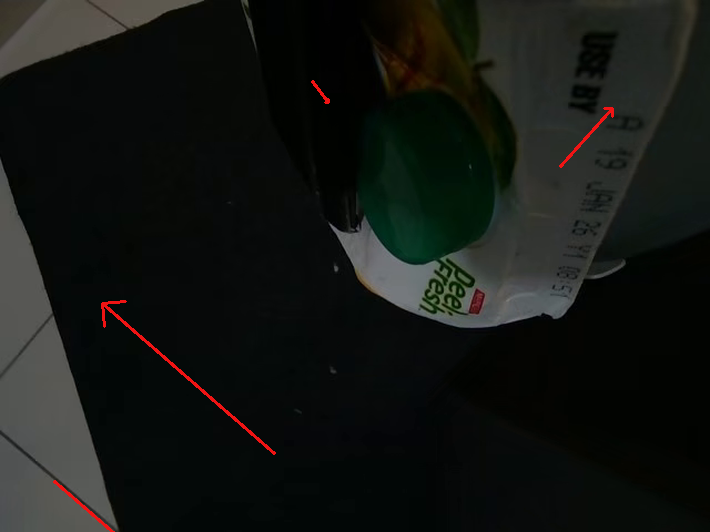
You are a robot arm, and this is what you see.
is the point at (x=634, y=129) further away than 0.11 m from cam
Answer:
No
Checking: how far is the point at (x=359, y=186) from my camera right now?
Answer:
The depth of the point at (x=359, y=186) is 0.085 m.
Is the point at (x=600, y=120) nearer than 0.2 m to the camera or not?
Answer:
Yes
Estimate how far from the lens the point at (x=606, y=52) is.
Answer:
Along the camera's viewing axis, the point at (x=606, y=52) is 0.073 m out.
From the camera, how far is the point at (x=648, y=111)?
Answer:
The distance between the lens and the point at (x=648, y=111) is 0.075 m.
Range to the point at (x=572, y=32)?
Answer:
The distance from the camera to the point at (x=572, y=32) is 0.073 m.
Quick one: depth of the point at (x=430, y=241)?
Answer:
From the lens, the point at (x=430, y=241) is about 0.080 m away.
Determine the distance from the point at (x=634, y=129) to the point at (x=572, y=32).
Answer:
A straight line from the point at (x=634, y=129) to the point at (x=572, y=32) would be 0.020 m long.
